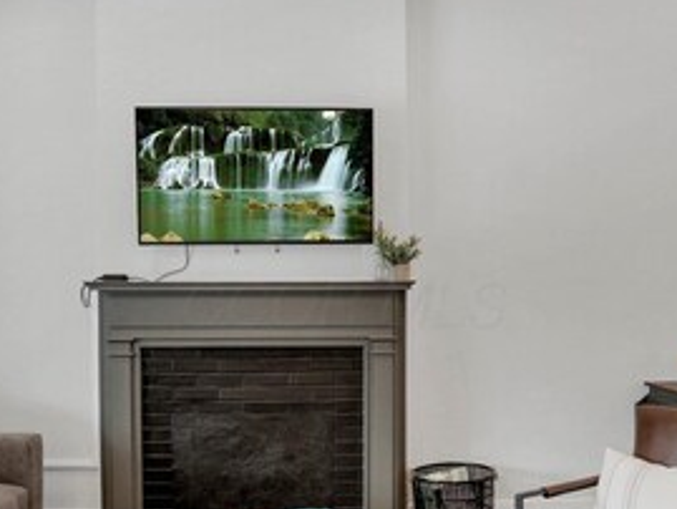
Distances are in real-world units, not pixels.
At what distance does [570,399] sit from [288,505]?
5.08 ft

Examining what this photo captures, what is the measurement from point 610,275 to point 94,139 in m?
2.72

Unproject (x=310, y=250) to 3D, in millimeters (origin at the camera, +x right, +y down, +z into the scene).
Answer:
(-135, -11, 3805)

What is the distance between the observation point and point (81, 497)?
386cm

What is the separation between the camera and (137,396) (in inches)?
144

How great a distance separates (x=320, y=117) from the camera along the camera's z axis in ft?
12.4

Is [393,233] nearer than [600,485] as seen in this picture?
No

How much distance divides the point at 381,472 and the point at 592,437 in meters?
1.19

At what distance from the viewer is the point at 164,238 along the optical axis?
375cm

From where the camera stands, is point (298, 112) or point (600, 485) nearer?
point (600, 485)

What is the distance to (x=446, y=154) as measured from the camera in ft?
13.2

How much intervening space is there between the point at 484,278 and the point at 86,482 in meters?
2.26

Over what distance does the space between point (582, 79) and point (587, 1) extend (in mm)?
399

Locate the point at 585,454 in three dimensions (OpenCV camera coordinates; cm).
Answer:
(129, 105, 402)

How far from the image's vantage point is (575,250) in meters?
4.07

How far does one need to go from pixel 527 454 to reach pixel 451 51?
211 centimetres

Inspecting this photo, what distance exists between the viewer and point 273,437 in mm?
3744

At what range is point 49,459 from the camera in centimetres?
386

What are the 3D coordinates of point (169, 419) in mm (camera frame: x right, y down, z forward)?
(-813, 799, 3728)

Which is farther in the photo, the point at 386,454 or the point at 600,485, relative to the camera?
the point at 386,454

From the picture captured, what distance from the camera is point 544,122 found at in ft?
13.4
